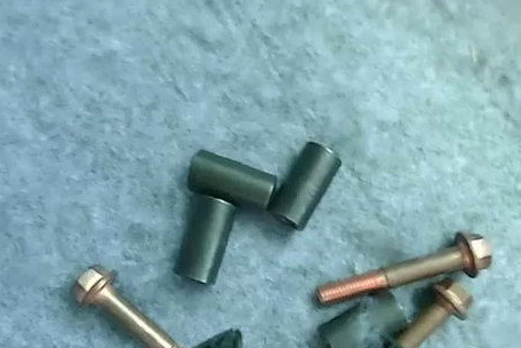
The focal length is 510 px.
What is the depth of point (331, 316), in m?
0.223
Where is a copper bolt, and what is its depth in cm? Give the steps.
Pixel: (94, 289)
Opposite edges: (80, 275), (170, 338)
Apparent size = sqrt((170 - 80)^2 + (338 - 275)^2) = 110 px
Real size: about 4.3 cm
Depth = focal length * real size / apparent size = 510 * 4.3 / 110 = 19.9 cm
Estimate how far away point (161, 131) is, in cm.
22.1
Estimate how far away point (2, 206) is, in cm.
21.3
